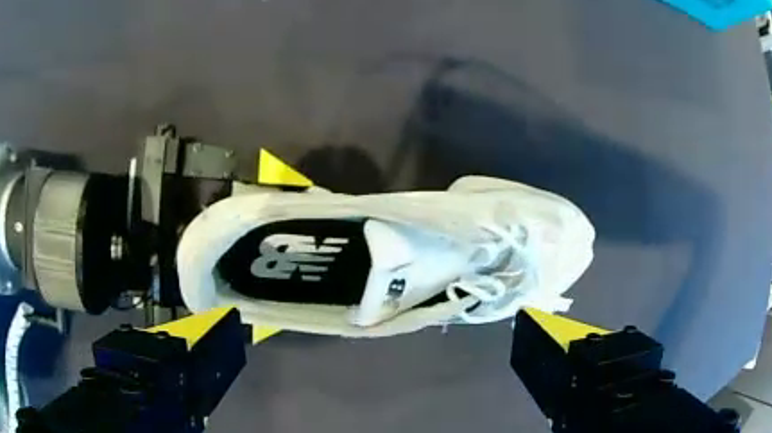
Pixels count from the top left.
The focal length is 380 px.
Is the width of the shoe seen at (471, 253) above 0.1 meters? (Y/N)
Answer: N.
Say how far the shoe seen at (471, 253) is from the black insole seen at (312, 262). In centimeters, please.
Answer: That's roughly 9.8 centimeters.
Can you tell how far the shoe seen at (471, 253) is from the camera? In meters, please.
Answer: The shoe seen at (471, 253) sits about 0.203 meters away.
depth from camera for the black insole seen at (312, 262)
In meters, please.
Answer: 0.230 meters.
